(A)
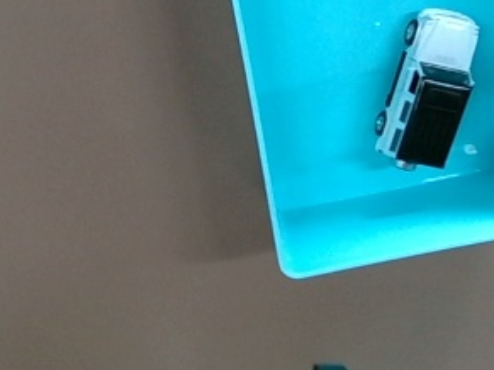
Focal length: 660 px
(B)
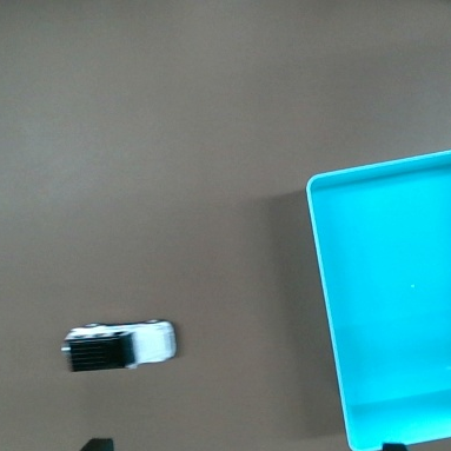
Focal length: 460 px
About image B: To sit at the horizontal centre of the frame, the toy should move right.
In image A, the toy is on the right.
